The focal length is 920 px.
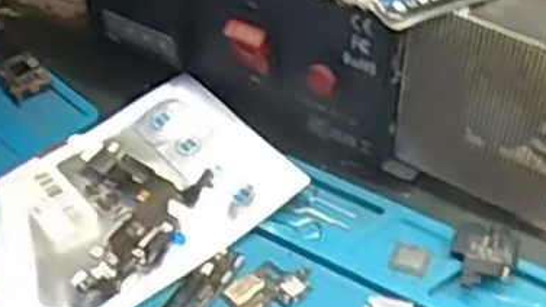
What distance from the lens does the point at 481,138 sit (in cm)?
35.6

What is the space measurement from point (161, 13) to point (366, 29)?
99 mm

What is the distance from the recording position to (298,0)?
1.144ft

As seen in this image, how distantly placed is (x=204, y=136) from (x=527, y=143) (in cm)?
13.6

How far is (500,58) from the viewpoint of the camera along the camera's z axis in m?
0.339

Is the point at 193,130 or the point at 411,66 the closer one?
the point at 411,66

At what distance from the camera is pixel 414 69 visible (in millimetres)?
355

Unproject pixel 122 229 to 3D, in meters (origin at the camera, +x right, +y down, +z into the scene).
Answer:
(-0.059, 0.030, 0.366)

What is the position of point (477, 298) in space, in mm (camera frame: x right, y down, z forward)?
(76, 54, 341)

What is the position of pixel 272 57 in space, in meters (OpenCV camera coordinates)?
(0.000, -0.039, 0.379)

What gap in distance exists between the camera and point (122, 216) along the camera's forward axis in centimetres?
37.0

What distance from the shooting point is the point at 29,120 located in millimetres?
427

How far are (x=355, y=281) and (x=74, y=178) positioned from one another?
124mm

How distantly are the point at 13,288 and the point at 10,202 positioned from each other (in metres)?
0.042

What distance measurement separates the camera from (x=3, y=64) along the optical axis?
1.441ft

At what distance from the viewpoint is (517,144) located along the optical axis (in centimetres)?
35.3

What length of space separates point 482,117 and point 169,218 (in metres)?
0.129

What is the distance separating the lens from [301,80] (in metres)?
0.376

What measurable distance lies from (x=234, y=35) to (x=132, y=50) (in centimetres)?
6.7

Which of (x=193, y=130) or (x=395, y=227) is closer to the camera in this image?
(x=395, y=227)
